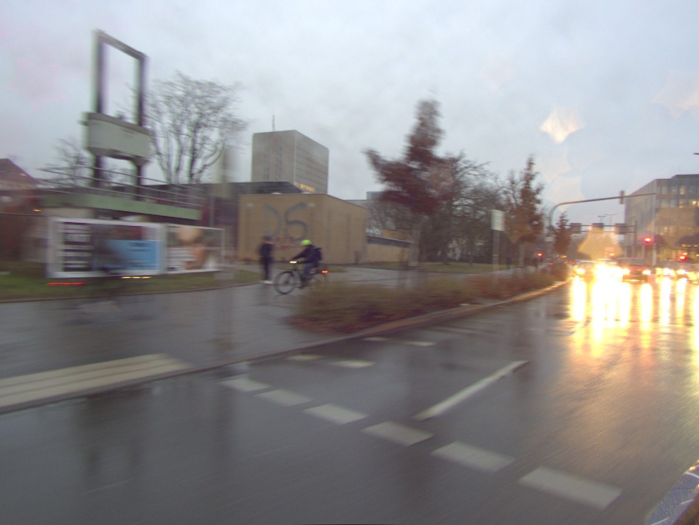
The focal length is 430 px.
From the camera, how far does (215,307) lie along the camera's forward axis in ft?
33.3

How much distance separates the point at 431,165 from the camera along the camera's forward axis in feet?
39.3

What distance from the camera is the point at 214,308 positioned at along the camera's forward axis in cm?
1010

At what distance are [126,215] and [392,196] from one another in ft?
31.3

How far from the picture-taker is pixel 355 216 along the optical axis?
43.2 m

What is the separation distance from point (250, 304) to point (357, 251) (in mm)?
33248

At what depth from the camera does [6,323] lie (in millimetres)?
7434

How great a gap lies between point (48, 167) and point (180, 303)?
8.65m

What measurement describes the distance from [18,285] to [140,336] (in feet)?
21.3

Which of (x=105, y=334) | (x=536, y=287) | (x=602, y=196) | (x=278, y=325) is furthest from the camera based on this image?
(x=602, y=196)

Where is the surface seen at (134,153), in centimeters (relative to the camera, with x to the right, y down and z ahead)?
(-1101, -535, 2216)

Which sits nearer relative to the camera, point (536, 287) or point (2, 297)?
point (2, 297)

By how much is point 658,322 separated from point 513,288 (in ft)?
24.4

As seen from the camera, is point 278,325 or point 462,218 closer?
point 278,325

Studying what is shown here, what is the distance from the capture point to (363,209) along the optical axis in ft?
148

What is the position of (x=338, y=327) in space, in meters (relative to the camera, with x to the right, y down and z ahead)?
(-0.22, 1.24, 8.60)

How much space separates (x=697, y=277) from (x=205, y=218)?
52749 millimetres

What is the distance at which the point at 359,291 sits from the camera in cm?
951

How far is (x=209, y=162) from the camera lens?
40.1m

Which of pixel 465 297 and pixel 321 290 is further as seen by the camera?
pixel 465 297

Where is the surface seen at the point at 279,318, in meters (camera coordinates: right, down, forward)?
(-1.50, 1.16, 9.34)

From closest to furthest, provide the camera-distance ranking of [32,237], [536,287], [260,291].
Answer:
[260,291] < [32,237] < [536,287]

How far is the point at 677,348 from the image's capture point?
7597mm
